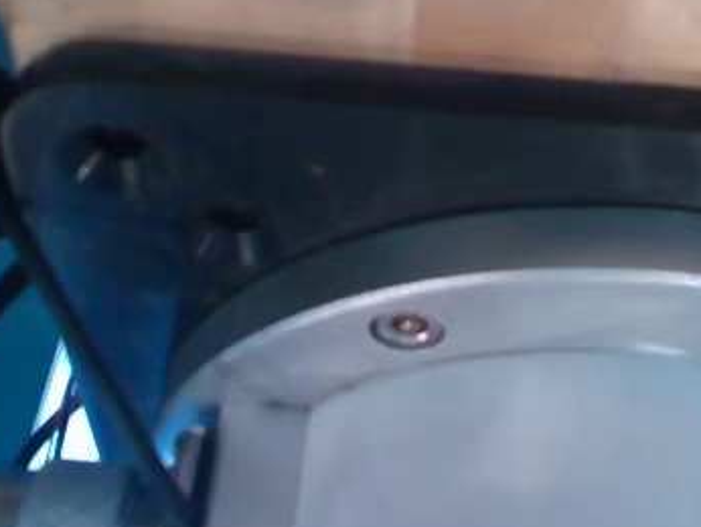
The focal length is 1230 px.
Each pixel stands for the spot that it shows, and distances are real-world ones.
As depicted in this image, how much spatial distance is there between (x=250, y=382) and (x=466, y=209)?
0.038m

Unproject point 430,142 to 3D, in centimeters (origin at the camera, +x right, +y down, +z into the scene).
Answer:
(0.9, -1.3, 13.1)

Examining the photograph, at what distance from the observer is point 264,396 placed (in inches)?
6.12

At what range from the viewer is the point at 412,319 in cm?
14.1

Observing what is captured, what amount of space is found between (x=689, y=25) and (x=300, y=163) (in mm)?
44

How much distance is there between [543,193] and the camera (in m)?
0.132

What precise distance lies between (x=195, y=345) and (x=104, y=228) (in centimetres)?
1.8

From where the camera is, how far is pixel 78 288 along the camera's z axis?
16.1 cm

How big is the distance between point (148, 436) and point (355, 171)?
4.3 cm

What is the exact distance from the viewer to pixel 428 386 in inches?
5.55

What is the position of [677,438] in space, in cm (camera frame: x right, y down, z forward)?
(3.5, 1.9, 13.2)

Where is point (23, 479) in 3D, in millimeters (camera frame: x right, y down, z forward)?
(-41, 27, 160)

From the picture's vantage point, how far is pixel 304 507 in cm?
14.3

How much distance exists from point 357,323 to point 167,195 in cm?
2.7

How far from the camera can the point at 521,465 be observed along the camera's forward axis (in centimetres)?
13.1

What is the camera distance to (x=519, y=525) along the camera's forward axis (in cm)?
12.7

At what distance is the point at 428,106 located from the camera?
127 millimetres
